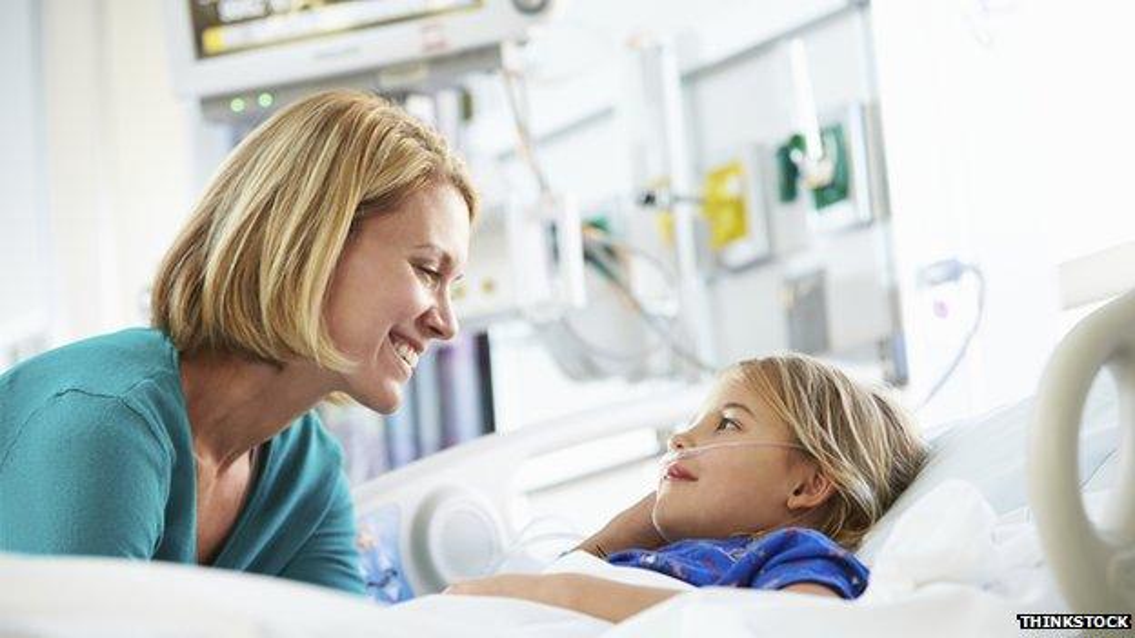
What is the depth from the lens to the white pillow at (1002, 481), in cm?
198.5
